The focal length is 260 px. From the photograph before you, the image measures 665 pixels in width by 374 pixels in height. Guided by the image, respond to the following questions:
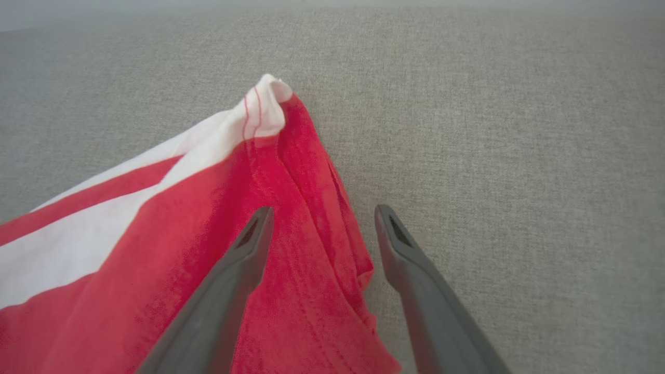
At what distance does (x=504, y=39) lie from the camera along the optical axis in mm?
156

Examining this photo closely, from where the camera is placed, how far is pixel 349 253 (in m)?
0.122

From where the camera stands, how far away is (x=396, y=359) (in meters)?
0.113

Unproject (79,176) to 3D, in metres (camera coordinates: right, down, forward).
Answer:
(-0.169, -0.021, 0.163)

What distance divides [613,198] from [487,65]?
0.319ft

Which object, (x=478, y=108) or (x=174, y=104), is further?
(x=174, y=104)

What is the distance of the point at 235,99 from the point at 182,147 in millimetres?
46

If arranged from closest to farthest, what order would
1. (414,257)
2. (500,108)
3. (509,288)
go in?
(414,257)
(509,288)
(500,108)

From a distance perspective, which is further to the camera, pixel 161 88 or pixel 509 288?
pixel 161 88

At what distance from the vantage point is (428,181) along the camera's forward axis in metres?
0.133

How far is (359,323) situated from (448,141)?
10.4cm

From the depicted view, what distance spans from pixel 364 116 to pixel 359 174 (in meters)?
0.037

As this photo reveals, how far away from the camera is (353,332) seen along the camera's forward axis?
0.365 feet

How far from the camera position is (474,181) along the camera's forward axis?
130 millimetres

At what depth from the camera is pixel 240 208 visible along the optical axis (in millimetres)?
126

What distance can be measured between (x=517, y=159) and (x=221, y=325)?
0.150 meters

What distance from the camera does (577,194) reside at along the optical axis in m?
0.122

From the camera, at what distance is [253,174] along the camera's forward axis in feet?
0.422

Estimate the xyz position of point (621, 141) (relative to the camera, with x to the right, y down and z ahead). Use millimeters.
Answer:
(150, -35, 127)

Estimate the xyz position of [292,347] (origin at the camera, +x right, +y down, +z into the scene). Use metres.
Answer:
(-0.019, 0.061, 0.112)

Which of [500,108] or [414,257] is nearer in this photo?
[414,257]

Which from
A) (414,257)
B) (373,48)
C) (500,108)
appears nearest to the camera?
(414,257)

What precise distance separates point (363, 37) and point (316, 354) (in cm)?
19.2
